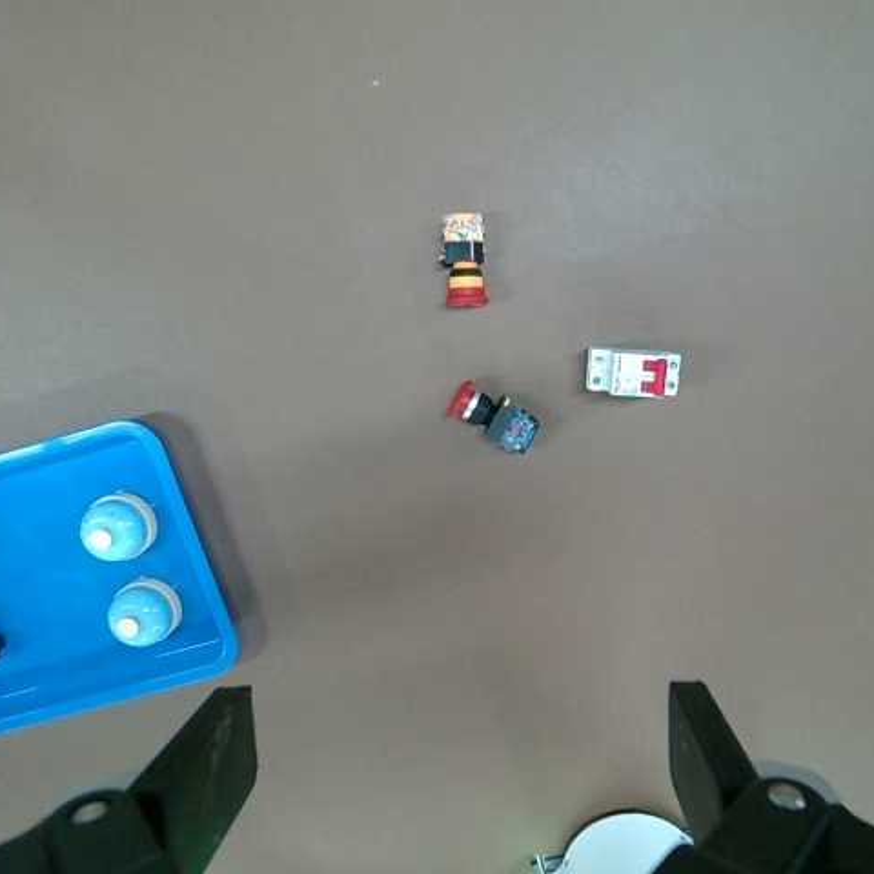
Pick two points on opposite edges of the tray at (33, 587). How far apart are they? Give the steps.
Real size: about 26.7 cm
Edge pixels: (18, 449), (88, 710)
Apparent size = sqrt((88 - 18)^2 + (710 - 449)^2) = 270 px
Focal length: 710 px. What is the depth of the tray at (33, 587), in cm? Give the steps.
Depth = focal length * real size / apparent size = 710 * 26.7 / 270 = 70.2 cm
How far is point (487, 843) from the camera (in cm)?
75.3
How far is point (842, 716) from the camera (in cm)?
71.6
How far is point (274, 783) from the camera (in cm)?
74.1
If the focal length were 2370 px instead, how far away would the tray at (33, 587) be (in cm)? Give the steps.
Depth = focal length * real size / apparent size = 2370 * 26.7 / 270 = 234.4 cm
